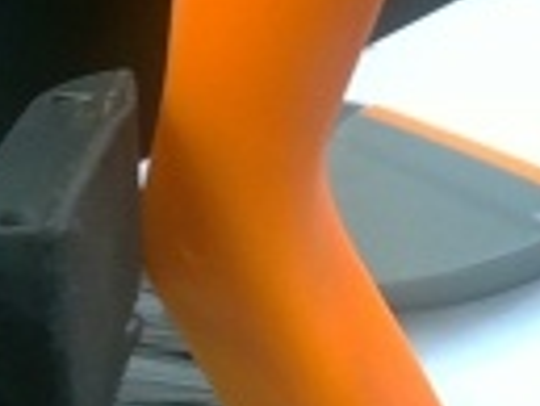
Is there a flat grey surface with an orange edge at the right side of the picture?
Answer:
Yes, a flat grey surface with an orange edge is visible at the right.
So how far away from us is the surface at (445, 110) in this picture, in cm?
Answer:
49.3
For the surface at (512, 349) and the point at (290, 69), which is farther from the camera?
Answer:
surface at (512, 349)
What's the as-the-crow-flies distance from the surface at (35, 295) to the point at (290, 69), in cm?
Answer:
3.0
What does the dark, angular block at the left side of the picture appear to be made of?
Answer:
Dark plastic or rubber.
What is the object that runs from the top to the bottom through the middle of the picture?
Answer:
A smooth, curved orange object.
